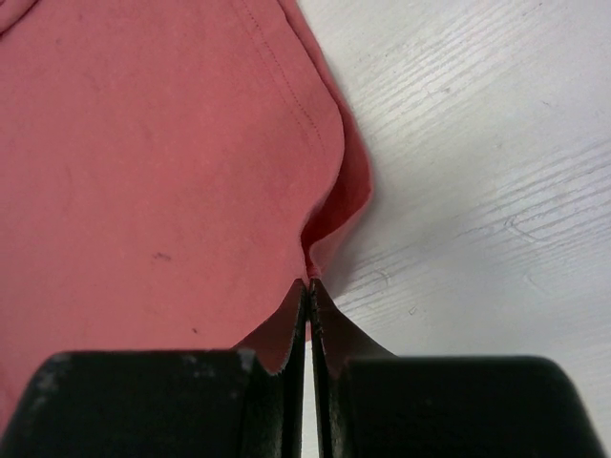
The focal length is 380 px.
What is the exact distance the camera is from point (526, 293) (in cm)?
16.8

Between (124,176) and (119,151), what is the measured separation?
0.052ft

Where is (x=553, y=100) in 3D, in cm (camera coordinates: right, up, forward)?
(9.4, 5.3, 14.5)

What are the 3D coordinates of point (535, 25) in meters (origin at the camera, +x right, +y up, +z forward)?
(0.084, 0.080, 0.141)

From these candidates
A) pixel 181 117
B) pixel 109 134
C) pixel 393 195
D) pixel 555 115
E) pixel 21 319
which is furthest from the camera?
pixel 21 319

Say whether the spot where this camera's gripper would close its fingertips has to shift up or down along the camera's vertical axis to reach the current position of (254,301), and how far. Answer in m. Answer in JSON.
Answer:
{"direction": "down", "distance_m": 0.021}

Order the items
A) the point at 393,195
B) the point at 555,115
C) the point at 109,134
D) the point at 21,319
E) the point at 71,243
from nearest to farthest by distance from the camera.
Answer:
the point at 555,115
the point at 393,195
the point at 109,134
the point at 71,243
the point at 21,319

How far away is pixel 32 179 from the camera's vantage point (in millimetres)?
263

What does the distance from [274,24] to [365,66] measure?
0.157 feet

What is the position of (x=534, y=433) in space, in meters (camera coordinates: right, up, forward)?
(0.018, -0.016, 0.030)

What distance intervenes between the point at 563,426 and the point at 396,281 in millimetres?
160

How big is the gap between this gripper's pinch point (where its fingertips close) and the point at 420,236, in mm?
62

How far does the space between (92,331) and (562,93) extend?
32.7 centimetres

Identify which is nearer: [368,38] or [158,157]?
[368,38]

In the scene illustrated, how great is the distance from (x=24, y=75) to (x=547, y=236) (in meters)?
0.32

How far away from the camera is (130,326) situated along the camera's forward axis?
0.875 ft

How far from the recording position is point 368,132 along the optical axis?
17.4cm

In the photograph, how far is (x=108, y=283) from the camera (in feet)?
0.86

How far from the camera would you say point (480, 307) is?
17.7 cm

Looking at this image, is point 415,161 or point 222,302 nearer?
point 415,161

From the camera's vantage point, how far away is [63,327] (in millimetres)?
297

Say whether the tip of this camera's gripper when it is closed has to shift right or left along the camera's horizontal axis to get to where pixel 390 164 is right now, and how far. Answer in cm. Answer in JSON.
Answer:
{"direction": "right", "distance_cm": 3.7}

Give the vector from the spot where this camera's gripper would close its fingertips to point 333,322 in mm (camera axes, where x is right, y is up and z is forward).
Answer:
(7, -5, -50)

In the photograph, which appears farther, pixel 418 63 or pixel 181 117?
pixel 181 117

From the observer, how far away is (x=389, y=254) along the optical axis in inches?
7.31

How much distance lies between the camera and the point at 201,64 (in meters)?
0.19
